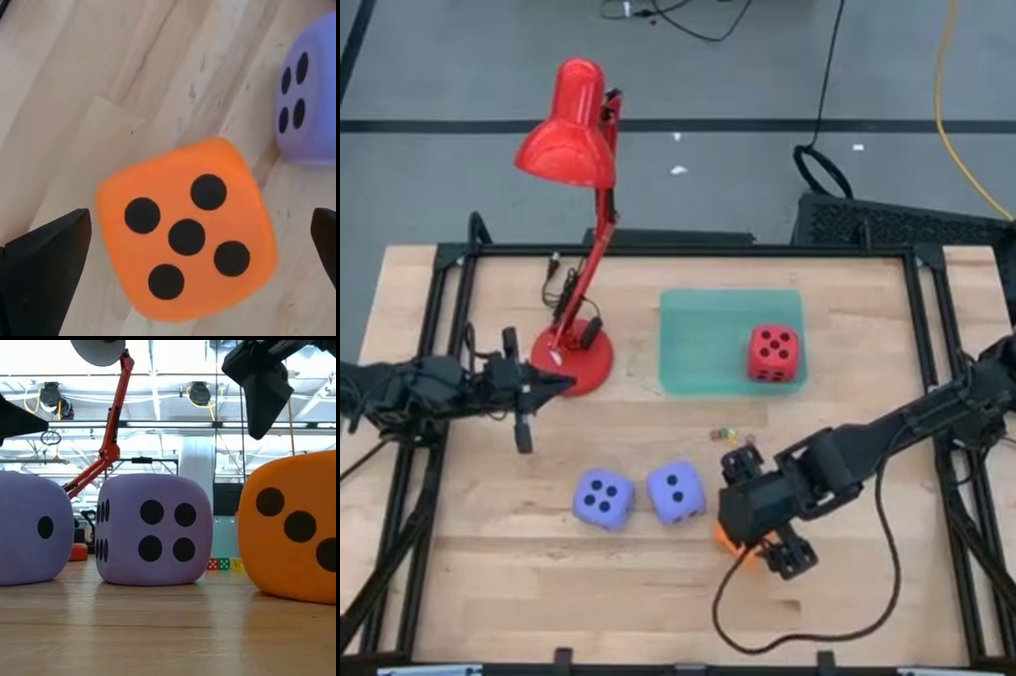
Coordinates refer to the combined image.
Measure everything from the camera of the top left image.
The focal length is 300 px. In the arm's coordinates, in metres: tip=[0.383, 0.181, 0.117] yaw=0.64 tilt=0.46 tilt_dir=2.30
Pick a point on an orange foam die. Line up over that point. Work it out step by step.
Orange foam die: at (187, 229)
Where the gripper would land: (197, 217)
Gap right in the picture ≈ -0.006 m
Gap up in the picture ≈ -0.006 m
Picture right, in the arm's axes = (cos(yaw), sin(yaw)) = (cos(0.64), sin(0.64)) = (0.802, 0.597)
Picture up, in the arm's axes = (-sin(yaw), cos(yaw)) = (-0.597, 0.802)
Move = gap right · picture right + gap up · picture up = -0.006 · (0.802, 0.597) + (-0.006) · (-0.597, 0.802) = (-0.001, -0.008) m
Goal = tip + move = (0.383, 0.181) + (-0.001, -0.008) = (0.382, 0.173) m
Distance to move = √((-0.001)² + (-0.008)²) = 0.008 m
Lined up already (within 0.02 m)? 0.008 < 0.02, so yes
